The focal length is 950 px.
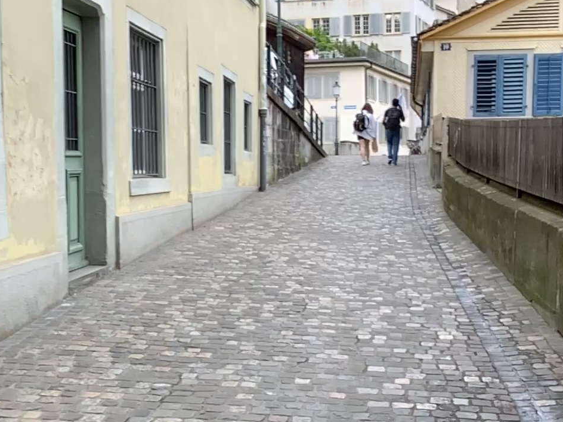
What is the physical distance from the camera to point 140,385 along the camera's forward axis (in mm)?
4752

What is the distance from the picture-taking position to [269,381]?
16.0ft

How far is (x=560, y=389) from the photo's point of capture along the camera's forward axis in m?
4.77

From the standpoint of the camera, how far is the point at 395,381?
4.89 m
